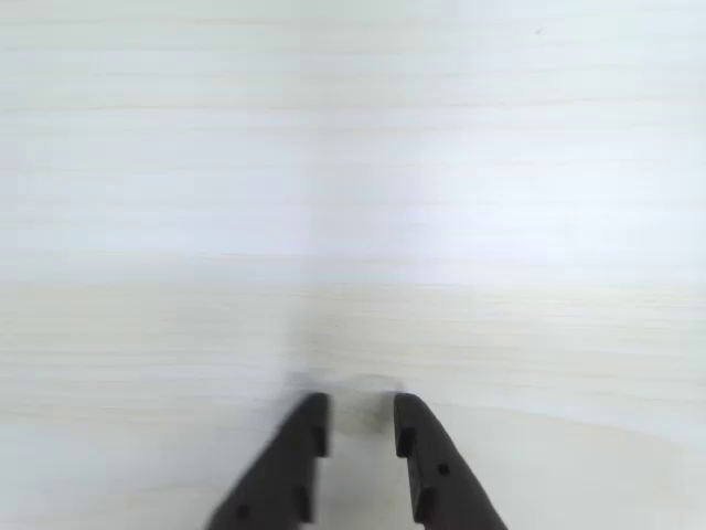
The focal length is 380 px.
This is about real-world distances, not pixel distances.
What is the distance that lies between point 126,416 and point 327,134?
0.12 metres

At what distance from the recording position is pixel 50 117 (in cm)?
13.5

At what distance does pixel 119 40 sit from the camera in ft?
0.43

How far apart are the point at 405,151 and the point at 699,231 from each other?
0.10m

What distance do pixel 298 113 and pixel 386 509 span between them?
13.6 cm

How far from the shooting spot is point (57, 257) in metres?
0.14

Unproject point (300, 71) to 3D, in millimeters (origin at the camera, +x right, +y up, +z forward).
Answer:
(-7, 72, 127)

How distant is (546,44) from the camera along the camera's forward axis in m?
0.12

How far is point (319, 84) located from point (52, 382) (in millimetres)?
139

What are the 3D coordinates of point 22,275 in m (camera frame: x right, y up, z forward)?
(-0.107, 0.005, 0.137)

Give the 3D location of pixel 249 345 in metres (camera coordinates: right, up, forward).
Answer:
(-0.025, -0.019, 0.130)

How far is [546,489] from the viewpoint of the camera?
126 millimetres

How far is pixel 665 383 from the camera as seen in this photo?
0.12m

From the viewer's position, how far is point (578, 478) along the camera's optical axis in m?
0.12

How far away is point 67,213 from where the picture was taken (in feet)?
0.44

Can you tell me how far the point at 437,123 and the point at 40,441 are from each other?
0.18 m

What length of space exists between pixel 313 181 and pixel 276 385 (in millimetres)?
70

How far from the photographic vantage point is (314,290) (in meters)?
0.13
